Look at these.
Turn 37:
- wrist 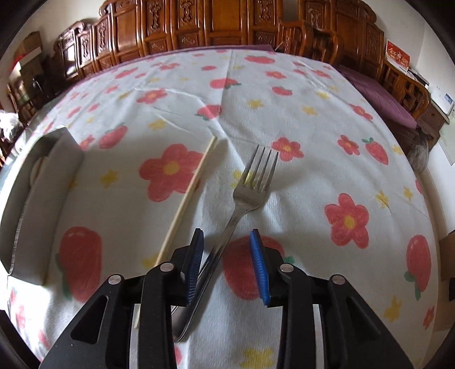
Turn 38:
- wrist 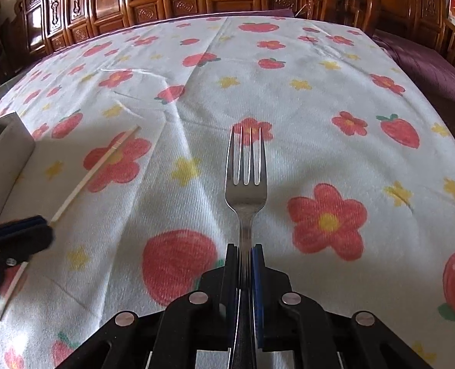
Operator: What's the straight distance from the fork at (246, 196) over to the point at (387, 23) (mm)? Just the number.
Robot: 1289
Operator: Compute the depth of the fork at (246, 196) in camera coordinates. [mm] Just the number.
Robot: 146
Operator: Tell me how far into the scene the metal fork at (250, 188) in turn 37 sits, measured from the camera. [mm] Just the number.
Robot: 152
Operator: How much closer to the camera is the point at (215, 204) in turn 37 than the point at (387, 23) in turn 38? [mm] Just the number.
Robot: 629
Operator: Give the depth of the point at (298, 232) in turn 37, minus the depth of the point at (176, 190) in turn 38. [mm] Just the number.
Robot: -34
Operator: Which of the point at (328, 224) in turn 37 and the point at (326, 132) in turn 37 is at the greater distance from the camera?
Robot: point at (326, 132) in turn 37
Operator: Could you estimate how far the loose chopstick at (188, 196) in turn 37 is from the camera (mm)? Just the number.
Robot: 148
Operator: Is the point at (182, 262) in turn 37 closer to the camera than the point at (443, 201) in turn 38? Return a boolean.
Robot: True
